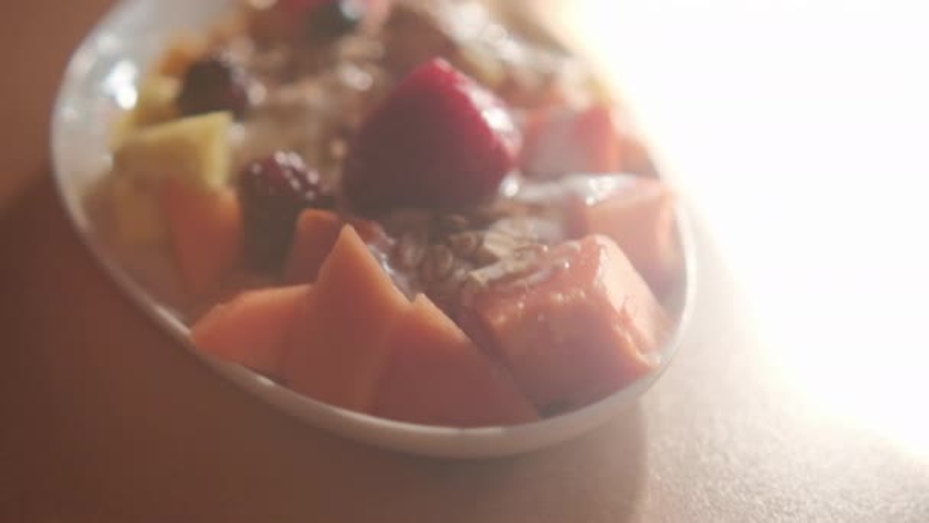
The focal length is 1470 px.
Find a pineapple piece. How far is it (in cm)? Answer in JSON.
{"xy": [179, 152], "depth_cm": 29.1}
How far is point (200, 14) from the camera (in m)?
0.352
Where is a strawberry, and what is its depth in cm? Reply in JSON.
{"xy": [431, 144], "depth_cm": 28.9}
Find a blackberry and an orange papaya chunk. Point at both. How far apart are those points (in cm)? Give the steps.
Blackberry: at (275, 205), depth ≈ 28.6 cm
Orange papaya chunk: at (572, 324), depth ≈ 25.2 cm
Offset across the image ≈ 5.9 cm
Depth offset = 28.6 − 25.2 = 3.4 cm
Total distance = √(offset across the image² + depth offset²) = √(5.9² + 3.4²) = 6.8 cm
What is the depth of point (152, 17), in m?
0.339
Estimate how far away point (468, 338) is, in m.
0.254
